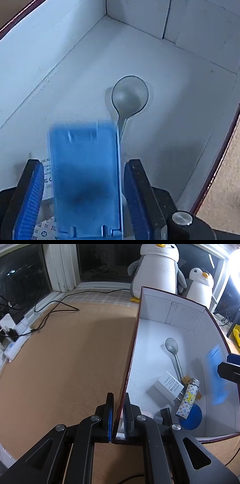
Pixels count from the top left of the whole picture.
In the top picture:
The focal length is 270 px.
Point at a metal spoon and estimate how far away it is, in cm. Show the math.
Pixel: (127, 95)
Opposite edges: (110, 94), (137, 113)
Span in the image = √((137 - 110)² + (113 - 94)²) = 33 px
True span ≈ 3.2 cm
Distance from the camera = focal length × true span / span in the image = 270 × 3.2 / 33 = 26.2 cm
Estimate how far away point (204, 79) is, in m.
0.279
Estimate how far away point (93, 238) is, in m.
0.112
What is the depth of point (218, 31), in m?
0.253
